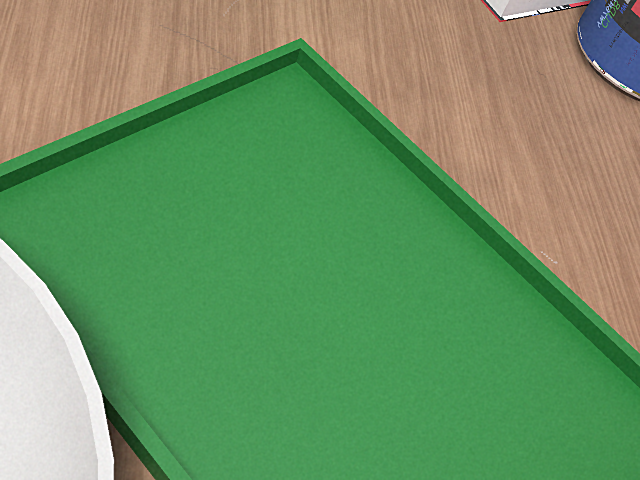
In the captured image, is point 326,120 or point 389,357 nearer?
point 389,357

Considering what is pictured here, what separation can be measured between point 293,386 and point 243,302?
0.098 feet

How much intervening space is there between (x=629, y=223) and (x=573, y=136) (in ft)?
0.14

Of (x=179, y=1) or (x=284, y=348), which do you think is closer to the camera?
(x=284, y=348)

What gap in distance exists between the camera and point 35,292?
0.595ft

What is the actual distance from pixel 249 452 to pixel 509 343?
92 millimetres

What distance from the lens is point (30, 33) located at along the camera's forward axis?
29.2 cm

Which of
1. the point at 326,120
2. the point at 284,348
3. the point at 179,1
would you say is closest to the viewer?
the point at 284,348

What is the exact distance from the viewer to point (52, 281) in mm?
233

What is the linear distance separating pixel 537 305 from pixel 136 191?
0.14 meters

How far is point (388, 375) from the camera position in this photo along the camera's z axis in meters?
0.24

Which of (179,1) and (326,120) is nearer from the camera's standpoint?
(326,120)

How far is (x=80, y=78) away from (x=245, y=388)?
0.422ft

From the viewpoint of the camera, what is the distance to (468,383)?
0.25 meters

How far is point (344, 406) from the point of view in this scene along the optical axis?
0.762ft

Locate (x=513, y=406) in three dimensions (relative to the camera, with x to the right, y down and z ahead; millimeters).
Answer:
(58, 50, 246)

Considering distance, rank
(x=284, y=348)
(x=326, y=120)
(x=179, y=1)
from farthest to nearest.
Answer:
(x=179, y=1) → (x=326, y=120) → (x=284, y=348)

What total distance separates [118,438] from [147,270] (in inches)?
2.02

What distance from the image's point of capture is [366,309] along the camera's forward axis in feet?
0.83

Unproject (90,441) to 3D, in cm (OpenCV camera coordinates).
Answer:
(-4.6, 4.1, 16.7)

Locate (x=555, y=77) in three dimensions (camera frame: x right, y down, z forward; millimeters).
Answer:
(101, -69, 353)

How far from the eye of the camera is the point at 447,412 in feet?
0.79

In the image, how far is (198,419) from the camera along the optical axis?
0.22 meters
